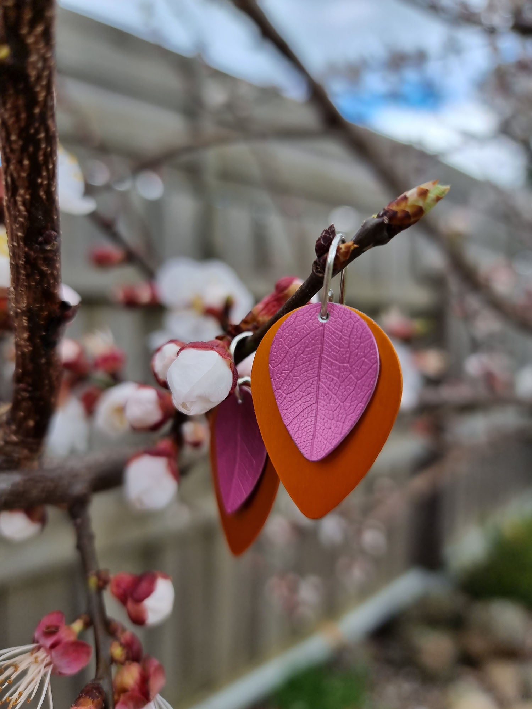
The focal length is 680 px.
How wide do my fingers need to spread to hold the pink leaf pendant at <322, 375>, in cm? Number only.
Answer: 1.8
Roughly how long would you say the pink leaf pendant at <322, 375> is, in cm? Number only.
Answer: 2.8
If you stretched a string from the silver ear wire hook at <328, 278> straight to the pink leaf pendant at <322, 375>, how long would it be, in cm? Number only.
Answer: 1.7
